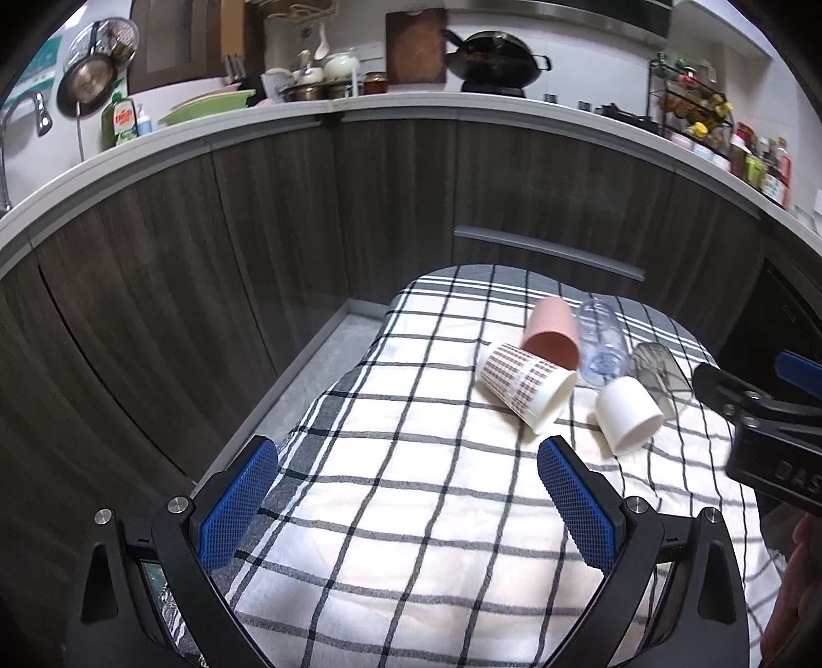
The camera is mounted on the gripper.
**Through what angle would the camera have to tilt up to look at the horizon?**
39°.

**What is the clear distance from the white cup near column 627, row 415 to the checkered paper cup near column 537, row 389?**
0.03 meters.

